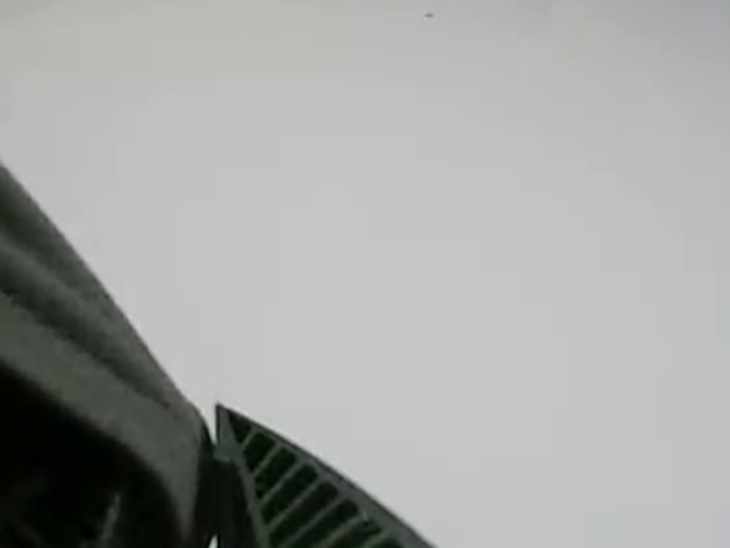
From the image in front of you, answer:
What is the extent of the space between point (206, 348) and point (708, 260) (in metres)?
0.205

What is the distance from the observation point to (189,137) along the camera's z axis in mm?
559

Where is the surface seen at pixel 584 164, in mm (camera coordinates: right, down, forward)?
(103, -52, 462)

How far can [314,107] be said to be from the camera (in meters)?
0.560

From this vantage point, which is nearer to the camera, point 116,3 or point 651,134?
point 651,134

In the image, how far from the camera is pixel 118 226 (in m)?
0.489

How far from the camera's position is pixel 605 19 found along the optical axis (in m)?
0.583

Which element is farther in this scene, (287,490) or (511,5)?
(511,5)

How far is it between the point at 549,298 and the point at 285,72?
0.945 feet

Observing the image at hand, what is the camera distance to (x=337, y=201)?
1.547 ft

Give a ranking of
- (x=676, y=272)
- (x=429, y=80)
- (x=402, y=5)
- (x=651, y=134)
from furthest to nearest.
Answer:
(x=402, y=5)
(x=429, y=80)
(x=651, y=134)
(x=676, y=272)

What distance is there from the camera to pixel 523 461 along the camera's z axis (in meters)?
0.324

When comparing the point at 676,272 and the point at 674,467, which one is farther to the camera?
the point at 676,272

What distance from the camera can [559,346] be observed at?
365 mm

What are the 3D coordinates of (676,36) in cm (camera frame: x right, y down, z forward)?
(17.1, -13.1, 55.0)

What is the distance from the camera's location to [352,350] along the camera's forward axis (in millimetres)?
381

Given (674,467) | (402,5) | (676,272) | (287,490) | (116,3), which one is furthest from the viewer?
(116,3)

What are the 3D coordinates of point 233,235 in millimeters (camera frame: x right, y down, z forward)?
(-65, -19, 465)

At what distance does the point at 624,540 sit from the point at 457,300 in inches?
5.14

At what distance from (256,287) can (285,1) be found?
35.4cm

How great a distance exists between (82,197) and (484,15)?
282 millimetres

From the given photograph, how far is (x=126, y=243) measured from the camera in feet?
1.560

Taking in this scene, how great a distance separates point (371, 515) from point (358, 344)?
0.276 meters
